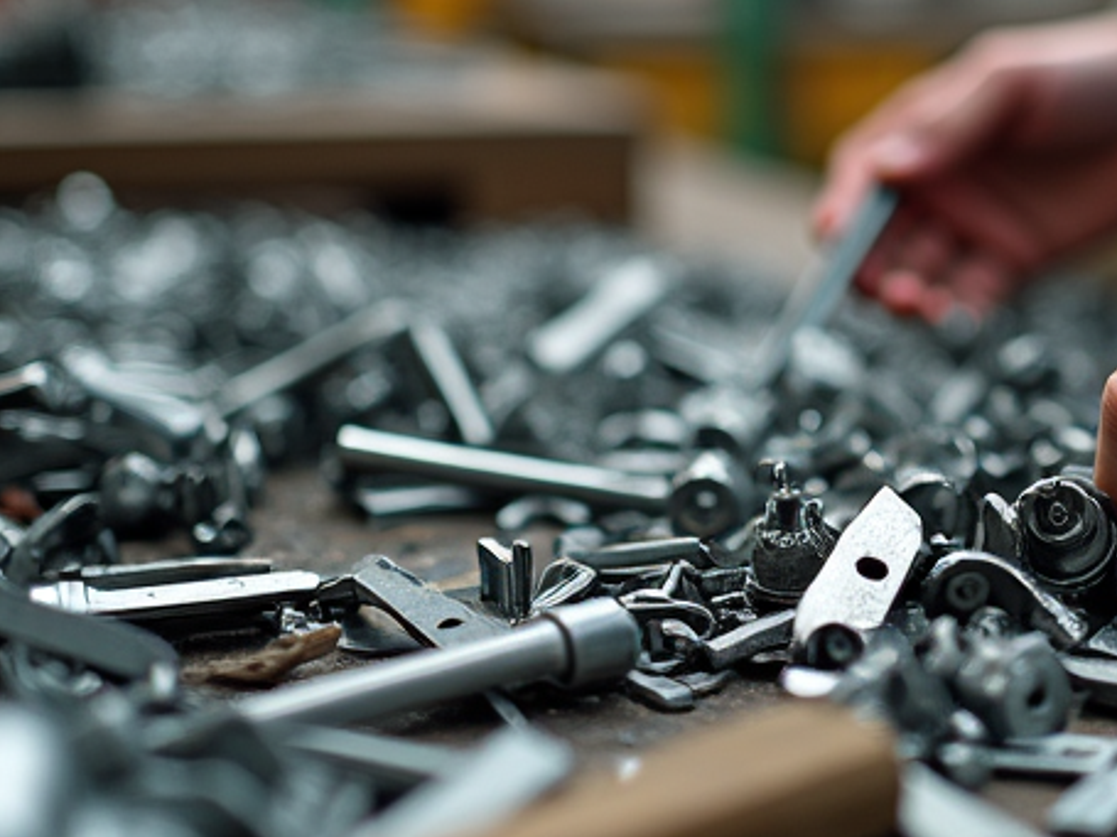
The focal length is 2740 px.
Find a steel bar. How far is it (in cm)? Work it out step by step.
Position in the image: (460, 673)
Edges: (244, 717), (632, 632)
Size in the image = sqrt((632 - 244)^2 + (717 - 632)^2) = 397 px
Actual size ≈ 9.2 cm
Distance = focal length * actual size / size in the image = 2740 * 9.2 / 397 = 63.5 cm
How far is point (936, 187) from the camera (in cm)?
113.1
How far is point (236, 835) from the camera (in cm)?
54.5
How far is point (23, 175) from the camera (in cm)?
158.7
